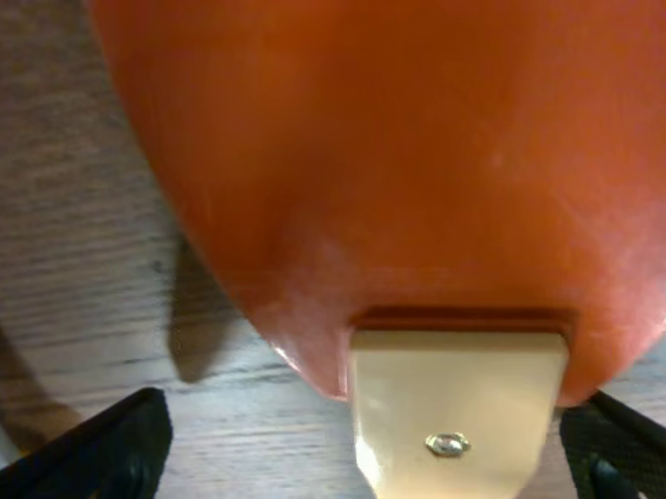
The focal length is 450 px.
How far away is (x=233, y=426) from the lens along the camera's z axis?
11.0 cm

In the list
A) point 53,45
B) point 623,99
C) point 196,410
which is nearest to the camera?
point 623,99

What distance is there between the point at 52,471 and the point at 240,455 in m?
0.058

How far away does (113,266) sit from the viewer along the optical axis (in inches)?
3.54

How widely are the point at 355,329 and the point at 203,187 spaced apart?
31 mm

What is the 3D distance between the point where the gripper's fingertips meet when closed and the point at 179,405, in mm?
45

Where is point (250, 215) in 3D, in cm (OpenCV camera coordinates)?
(-1.2, -0.5, 6.6)

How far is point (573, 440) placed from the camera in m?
0.087

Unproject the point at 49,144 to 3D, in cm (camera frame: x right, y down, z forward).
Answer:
(-4.7, -1.7, 7.9)

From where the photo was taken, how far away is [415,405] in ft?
0.241

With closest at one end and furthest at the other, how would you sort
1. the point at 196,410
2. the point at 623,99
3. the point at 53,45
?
the point at 623,99, the point at 53,45, the point at 196,410

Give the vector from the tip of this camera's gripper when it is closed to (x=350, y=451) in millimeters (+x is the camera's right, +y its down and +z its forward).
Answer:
(-3, 15, 14)

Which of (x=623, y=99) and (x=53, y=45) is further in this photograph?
(x=53, y=45)

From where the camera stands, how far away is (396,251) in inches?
2.52

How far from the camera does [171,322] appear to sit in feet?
0.312

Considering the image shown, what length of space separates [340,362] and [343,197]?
0.031m

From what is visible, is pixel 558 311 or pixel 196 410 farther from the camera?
pixel 196 410

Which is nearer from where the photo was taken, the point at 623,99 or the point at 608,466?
the point at 623,99

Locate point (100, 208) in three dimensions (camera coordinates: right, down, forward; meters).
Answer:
(-0.041, -0.007, 0.083)

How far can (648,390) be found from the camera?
8.7 cm

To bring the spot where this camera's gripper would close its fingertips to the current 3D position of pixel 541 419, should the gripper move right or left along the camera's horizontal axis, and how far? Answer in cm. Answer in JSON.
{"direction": "right", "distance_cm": 2.7}

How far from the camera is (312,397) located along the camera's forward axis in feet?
0.332

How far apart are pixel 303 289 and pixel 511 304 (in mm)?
32

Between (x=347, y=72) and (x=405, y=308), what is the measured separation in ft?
0.114

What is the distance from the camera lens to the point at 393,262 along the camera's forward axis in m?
0.065

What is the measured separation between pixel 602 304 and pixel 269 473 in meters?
0.093
